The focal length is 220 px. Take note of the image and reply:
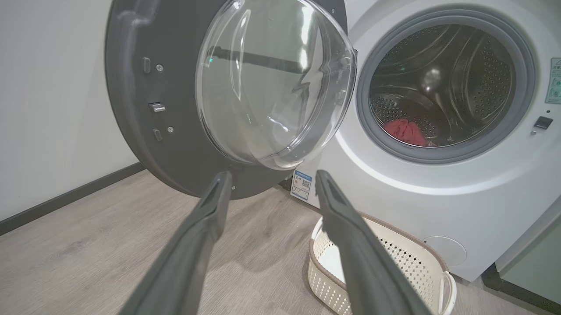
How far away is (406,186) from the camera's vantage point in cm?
57.1

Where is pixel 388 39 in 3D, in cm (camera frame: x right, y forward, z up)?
(23.6, 46.0, 23.9)

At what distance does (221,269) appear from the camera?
24.30 inches

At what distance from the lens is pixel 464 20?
0.38m

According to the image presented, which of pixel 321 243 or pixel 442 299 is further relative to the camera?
pixel 321 243

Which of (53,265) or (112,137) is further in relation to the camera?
(112,137)

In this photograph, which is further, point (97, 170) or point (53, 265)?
point (97, 170)

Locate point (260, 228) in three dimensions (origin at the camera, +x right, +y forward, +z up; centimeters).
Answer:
(-6.3, 74.3, -27.0)

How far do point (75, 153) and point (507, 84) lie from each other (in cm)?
123.1

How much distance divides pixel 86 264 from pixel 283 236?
59.0cm

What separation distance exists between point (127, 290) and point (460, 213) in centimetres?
87.3

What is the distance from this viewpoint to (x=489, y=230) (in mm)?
489

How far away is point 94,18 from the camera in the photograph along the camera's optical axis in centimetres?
63.6

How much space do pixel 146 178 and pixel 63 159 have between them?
0.972 feet

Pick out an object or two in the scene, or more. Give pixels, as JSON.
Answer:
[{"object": "little metal latch", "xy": [157, 107]}]

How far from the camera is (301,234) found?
0.72 metres

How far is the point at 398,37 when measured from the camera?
0.45m

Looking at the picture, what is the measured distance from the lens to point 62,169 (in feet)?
2.42
